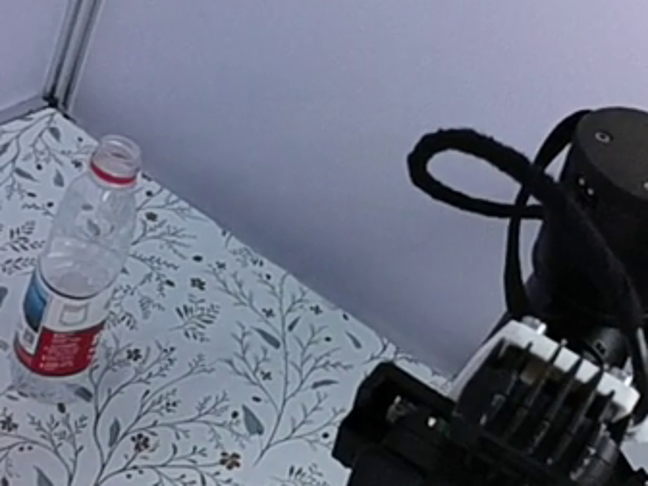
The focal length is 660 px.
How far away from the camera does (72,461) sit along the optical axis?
454 millimetres

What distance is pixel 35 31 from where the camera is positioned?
730 mm

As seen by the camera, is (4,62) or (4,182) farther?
(4,62)

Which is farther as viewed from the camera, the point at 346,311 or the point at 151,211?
the point at 346,311

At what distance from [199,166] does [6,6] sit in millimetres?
309

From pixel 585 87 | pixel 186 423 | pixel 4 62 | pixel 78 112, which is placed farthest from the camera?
pixel 78 112

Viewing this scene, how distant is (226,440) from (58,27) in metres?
0.56

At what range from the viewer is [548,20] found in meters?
0.60

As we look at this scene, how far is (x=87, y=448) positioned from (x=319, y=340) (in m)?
0.28

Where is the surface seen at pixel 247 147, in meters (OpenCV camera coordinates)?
(-0.091, -0.113, 0.776)

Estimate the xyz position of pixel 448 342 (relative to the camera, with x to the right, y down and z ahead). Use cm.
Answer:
(15.0, 12.1, 78.4)

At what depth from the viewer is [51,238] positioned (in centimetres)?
41.3

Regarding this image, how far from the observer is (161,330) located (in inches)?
23.51

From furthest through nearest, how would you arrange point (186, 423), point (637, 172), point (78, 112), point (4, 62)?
1. point (78, 112)
2. point (4, 62)
3. point (186, 423)
4. point (637, 172)

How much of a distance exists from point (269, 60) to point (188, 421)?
15.94 inches

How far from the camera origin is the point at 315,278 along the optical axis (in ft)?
2.67

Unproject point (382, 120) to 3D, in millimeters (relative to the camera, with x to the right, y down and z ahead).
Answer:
(63, -133, 703)

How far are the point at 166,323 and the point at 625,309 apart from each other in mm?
480

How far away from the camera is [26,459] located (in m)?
0.44

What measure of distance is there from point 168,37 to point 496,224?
44.5 centimetres

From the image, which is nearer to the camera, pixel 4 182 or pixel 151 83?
pixel 4 182

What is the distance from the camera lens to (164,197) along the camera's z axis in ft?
2.48

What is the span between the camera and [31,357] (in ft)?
1.46
